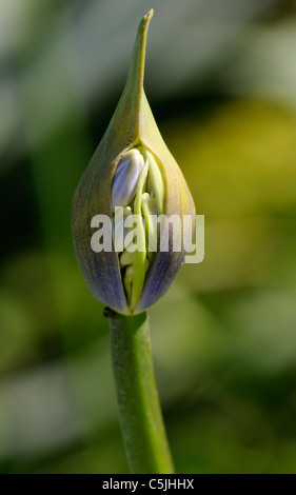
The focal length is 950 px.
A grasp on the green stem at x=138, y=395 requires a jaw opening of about 1.0 cm.
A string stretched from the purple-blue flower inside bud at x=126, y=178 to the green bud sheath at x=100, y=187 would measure 0.7 cm.
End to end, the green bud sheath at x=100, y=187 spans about 7.3 cm.
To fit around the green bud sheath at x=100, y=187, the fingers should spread 2.8 cm.
